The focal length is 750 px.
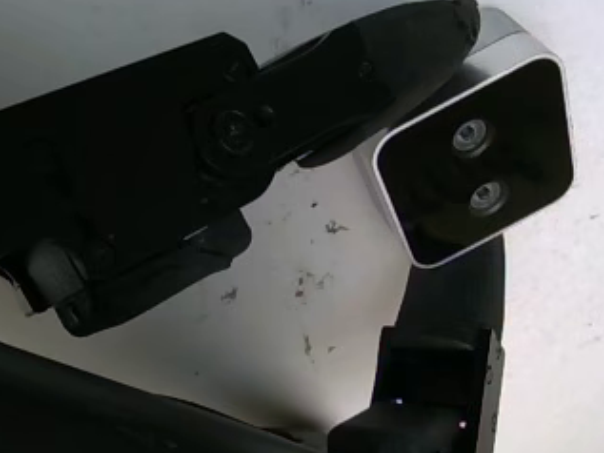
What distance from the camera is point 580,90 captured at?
0.546ft

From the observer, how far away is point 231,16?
5.18 inches

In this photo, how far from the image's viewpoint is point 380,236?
169 millimetres

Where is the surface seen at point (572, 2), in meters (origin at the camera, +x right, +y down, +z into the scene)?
(0.054, -0.044, 0.151)

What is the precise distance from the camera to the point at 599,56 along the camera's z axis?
0.532 feet

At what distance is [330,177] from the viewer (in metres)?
0.15

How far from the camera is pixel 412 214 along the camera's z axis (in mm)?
139

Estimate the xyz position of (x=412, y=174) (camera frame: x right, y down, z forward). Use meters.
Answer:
(0.019, -0.009, 0.133)

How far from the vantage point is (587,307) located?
22.3 cm

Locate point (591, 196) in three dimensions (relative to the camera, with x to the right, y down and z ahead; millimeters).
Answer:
(74, -7, 190)

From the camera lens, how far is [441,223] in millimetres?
142

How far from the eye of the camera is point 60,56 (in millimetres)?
127
